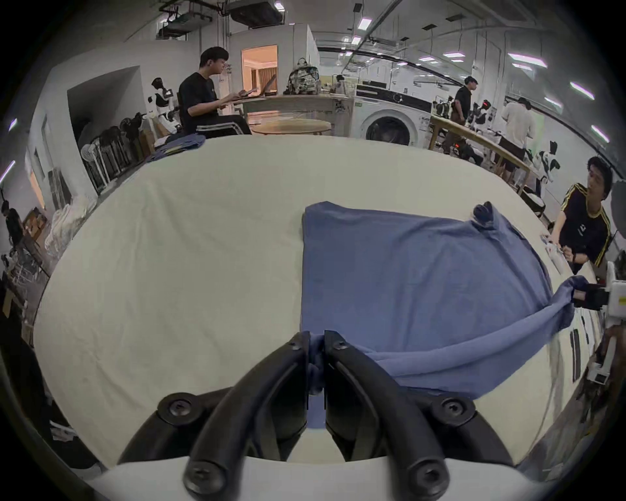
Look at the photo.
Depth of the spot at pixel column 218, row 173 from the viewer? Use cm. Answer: 44.5 centimetres
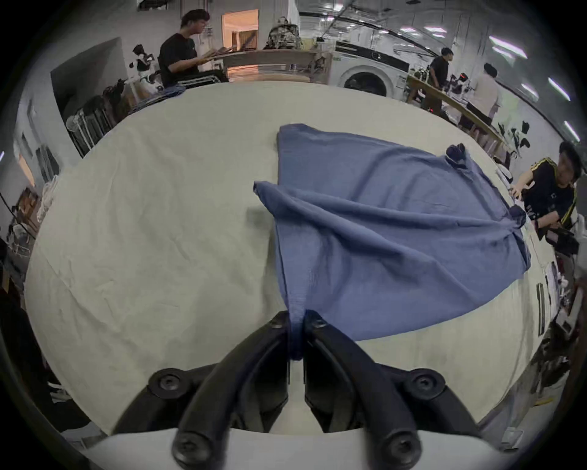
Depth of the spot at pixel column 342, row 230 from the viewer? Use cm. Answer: 16.0 centimetres
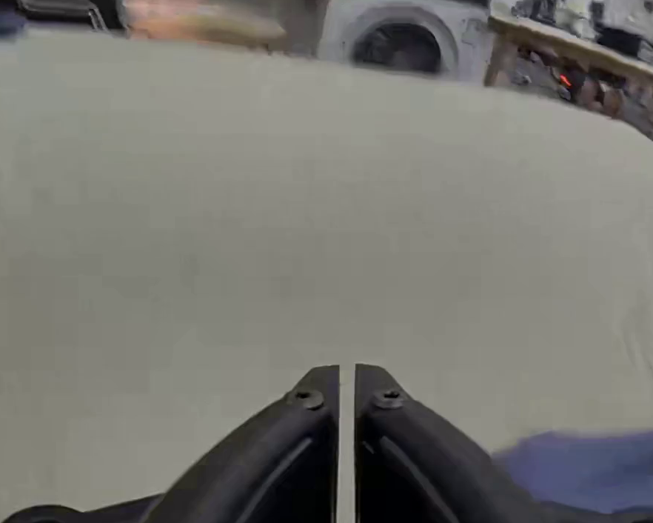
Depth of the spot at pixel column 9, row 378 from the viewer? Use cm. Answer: 20.9 centimetres
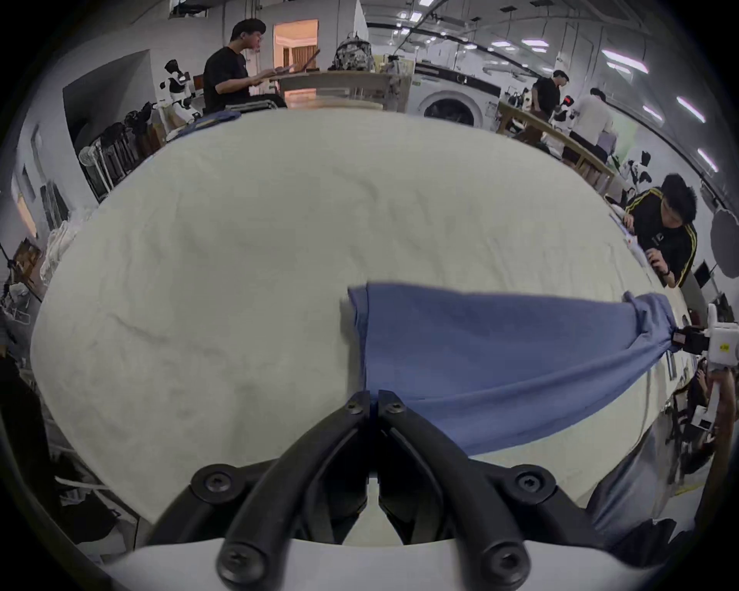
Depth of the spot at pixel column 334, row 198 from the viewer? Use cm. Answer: 26.5 centimetres
